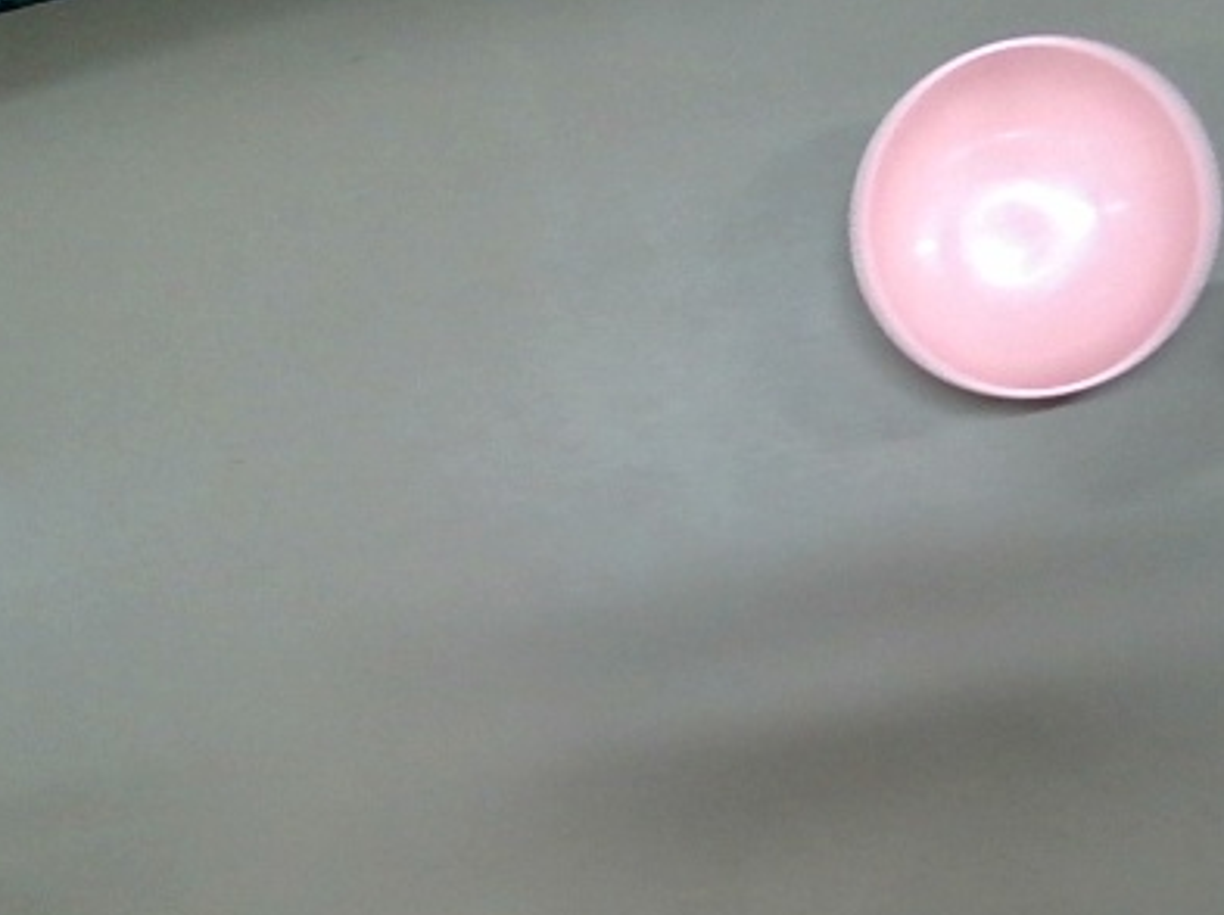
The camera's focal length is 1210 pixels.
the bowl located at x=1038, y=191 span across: 14.0 cm
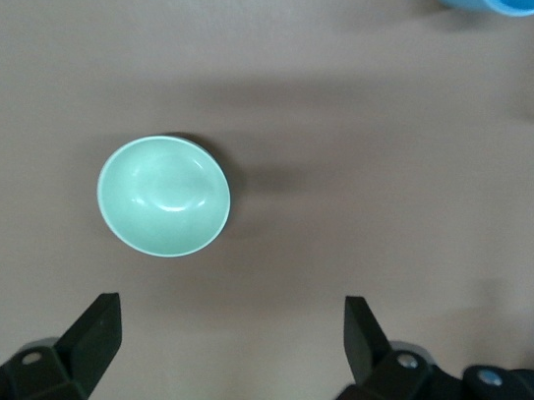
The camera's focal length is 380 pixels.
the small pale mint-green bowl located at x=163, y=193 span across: 13.8 cm
